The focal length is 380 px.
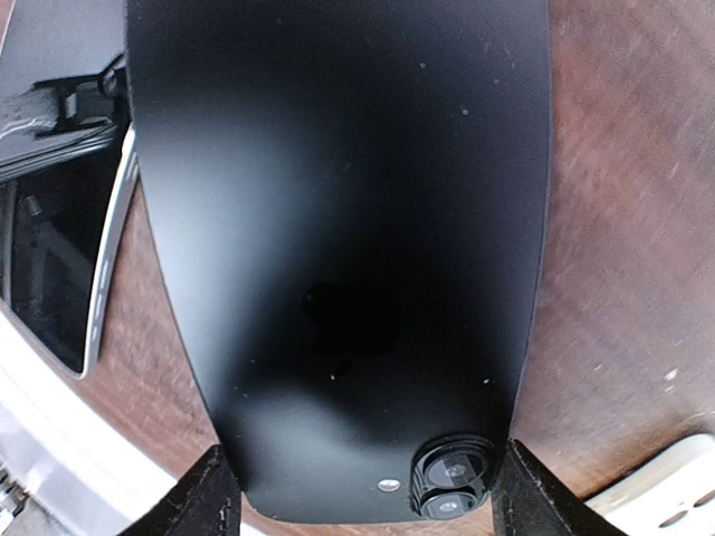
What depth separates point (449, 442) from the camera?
0.08m

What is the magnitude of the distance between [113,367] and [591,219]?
158mm

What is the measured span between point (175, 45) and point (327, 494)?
0.11m

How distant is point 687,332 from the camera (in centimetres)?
6.9

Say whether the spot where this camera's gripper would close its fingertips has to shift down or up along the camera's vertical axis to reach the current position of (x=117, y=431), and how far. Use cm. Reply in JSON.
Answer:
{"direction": "down", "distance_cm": 2.5}

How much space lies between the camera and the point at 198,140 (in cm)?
5.8

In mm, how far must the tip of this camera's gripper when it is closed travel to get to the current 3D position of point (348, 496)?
11

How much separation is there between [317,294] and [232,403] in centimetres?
3.6

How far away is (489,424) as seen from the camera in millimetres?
83

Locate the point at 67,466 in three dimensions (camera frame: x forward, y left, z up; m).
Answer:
(0.200, 0.227, -0.154)

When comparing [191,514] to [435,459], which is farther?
[435,459]

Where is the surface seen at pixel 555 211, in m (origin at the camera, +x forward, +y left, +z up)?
(0.066, -0.037, 0.010)

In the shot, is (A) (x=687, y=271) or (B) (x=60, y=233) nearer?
(A) (x=687, y=271)

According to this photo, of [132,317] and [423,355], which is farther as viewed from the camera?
[132,317]

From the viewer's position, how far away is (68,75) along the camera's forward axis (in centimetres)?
6.7

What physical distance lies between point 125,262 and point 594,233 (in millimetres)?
119

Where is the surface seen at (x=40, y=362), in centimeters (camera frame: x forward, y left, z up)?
(14.0, 16.4, -4.9)

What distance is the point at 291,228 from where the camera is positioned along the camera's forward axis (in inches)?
2.56

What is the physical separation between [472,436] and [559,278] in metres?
0.04

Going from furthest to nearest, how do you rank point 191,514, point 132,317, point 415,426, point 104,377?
point 104,377, point 132,317, point 415,426, point 191,514

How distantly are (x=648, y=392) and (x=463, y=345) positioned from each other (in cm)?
5.9

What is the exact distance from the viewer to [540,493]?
0.222 ft

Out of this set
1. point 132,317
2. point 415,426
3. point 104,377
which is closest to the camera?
point 415,426

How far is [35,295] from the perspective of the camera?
10.4 cm

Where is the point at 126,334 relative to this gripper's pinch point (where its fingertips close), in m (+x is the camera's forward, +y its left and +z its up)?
(0.016, 0.081, 0.031)

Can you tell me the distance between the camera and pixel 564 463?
9.3 cm

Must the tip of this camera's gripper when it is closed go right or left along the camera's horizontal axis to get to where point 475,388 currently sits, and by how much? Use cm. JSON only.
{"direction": "right", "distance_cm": 2.3}
